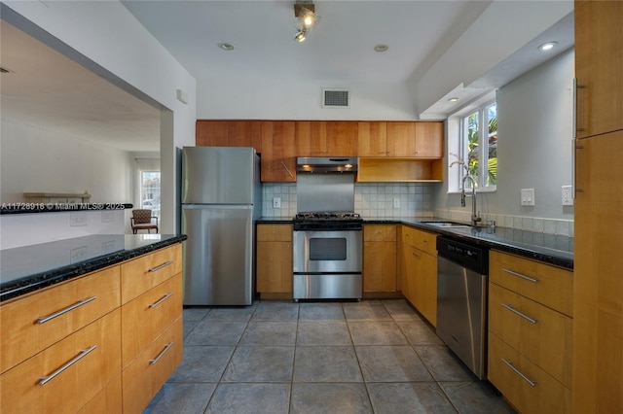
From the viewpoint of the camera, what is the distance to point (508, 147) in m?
2.30

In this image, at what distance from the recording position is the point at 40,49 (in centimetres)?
255

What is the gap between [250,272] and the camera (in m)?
2.95

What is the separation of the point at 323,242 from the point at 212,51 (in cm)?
223

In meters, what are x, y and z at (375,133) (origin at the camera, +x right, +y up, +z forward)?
(0.77, 0.89, 3.40)

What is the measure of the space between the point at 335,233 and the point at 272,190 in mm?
1068

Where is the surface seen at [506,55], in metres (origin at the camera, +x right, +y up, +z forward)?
(1.30, 1.01, 1.87)

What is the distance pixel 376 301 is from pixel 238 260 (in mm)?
1568

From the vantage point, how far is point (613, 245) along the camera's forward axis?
2.99 ft

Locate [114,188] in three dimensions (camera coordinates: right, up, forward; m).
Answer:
(-5.33, 0.51, 7.60)

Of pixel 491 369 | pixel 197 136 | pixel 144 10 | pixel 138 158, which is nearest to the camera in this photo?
pixel 491 369

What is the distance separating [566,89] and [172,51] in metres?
3.20

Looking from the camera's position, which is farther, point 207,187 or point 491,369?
point 207,187

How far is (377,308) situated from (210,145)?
265 cm

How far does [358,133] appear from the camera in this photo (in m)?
3.39

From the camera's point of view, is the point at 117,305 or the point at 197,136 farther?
the point at 197,136

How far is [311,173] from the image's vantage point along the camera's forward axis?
363cm

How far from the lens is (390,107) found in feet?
11.3

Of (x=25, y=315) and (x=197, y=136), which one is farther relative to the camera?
(x=197, y=136)

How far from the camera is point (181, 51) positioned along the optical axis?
8.95 ft

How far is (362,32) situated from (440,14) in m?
0.61

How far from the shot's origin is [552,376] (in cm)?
117

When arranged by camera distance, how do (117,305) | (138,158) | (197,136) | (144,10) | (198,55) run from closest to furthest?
(117,305)
(144,10)
(198,55)
(197,136)
(138,158)
